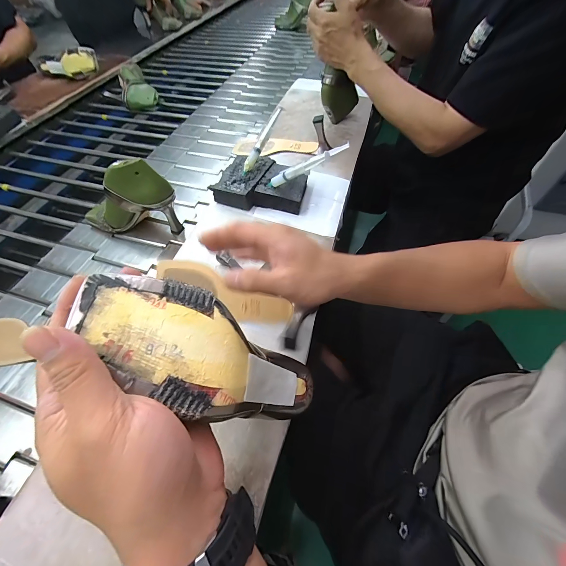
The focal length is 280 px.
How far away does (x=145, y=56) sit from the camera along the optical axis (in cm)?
122.5

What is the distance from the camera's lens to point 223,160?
2.385 ft

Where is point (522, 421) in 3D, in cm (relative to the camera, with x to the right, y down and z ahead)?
(24.9, 14.4, 28.9)

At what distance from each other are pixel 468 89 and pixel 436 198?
1.139 feet

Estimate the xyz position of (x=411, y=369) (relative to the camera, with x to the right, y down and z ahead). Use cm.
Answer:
(21.6, 14.5, 46.6)

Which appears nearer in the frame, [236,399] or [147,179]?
[236,399]

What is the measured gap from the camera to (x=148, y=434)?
133 mm

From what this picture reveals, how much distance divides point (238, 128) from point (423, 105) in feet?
1.674

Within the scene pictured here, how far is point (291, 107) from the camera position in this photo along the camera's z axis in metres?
0.781

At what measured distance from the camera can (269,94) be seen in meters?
0.954

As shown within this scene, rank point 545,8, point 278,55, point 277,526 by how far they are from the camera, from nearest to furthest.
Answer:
point 545,8, point 277,526, point 278,55

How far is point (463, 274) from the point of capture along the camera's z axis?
32.1cm

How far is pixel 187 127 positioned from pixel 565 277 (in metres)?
0.932

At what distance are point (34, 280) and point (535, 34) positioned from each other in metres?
0.921

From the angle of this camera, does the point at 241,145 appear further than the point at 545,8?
Yes

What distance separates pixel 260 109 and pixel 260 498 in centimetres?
100.0

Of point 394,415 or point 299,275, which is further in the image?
point 394,415

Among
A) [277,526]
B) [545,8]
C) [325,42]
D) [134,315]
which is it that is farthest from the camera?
[277,526]

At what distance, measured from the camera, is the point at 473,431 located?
1.041 ft

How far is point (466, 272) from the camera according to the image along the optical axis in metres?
0.320

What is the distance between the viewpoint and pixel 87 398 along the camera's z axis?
133 mm

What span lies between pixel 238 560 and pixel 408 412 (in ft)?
1.148

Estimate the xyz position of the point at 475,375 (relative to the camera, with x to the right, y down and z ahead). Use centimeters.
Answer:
(29.5, 14.1, 42.6)
